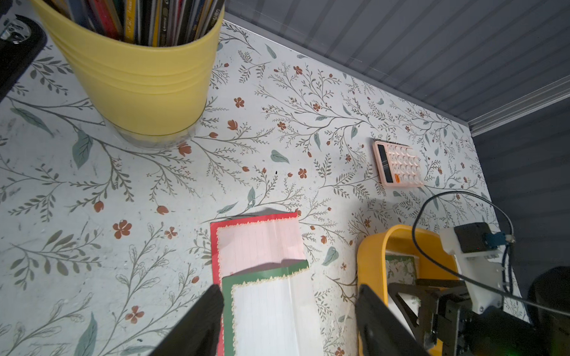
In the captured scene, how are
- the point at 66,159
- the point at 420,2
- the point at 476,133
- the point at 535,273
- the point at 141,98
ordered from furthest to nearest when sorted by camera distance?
the point at 476,133, the point at 535,273, the point at 420,2, the point at 66,159, the point at 141,98

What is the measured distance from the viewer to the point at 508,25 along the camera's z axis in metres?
0.40

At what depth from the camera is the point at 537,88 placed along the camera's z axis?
0.55 m

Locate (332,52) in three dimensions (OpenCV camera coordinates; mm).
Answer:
(106, -260, 462)

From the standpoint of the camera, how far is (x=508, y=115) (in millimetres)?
615

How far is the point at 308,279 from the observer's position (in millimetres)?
287

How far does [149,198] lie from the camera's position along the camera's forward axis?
0.24 meters

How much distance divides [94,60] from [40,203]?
0.16 m

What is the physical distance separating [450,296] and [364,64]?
452 millimetres

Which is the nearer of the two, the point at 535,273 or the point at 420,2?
the point at 420,2

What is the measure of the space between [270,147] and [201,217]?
135 millimetres

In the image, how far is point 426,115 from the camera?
1.814 feet

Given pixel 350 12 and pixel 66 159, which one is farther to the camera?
pixel 350 12

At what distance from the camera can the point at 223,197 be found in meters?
0.27

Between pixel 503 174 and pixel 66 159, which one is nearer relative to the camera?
pixel 66 159

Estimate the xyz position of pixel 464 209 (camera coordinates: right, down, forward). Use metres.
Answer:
(0.432, 0.070, 0.503)

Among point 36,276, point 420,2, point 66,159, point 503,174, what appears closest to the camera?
point 36,276

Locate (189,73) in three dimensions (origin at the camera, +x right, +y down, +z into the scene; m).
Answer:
(-0.072, -0.074, 0.160)

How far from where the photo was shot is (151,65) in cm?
13.6

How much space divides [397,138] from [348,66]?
19.6cm

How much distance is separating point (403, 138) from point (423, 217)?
0.548 ft

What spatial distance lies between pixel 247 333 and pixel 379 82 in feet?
1.82

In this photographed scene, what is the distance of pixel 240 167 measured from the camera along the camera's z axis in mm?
294
